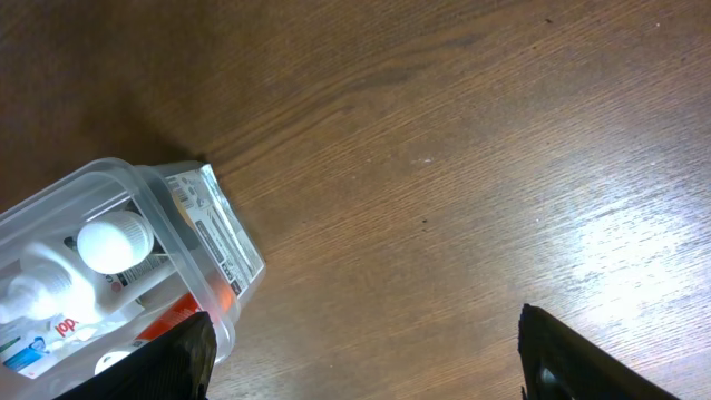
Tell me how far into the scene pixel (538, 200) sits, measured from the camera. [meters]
0.265 m.
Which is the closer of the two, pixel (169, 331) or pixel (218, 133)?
Pixel (169, 331).
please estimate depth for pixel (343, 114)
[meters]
0.266 m.
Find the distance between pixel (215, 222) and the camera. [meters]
0.253 m.
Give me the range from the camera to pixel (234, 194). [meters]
0.290 m.
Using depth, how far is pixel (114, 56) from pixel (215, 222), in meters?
0.156 m.
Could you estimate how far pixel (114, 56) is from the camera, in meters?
0.275 m.
